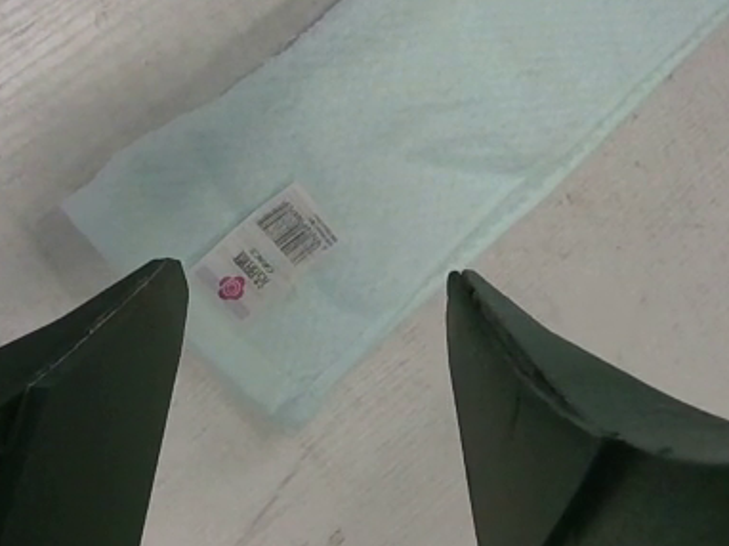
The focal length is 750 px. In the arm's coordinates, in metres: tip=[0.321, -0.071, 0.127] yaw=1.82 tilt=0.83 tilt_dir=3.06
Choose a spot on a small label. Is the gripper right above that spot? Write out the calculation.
Small label: at (258, 260)
Going straight down, the gripper lands at: (213, 211)
Offset right in the image ≈ 0.015 m
Offset up in the image ≈ -0.018 m
Image right, in the arm's axes = (cos(yaw), sin(yaw)) = (cos(1.82), sin(1.82)) = (-0.247, 0.969)
Image up, in the arm's axes = (-sin(yaw), cos(yaw)) = (-0.969, -0.247)
Move = offset right * image right + offset up * image up = 0.015 * (-0.247, 0.969) + (-0.018) * (-0.969, -0.247) = (0.014, 0.019) m
New position = tip + move = (0.321, -0.071) + (0.014, 0.019) = (0.335, -0.052) m
Length of the move = sqrt(0.014^2 + 0.019^2) = 0.024 m
Lined up (within 0.02 m)? 0.024 >= 0.02, so no
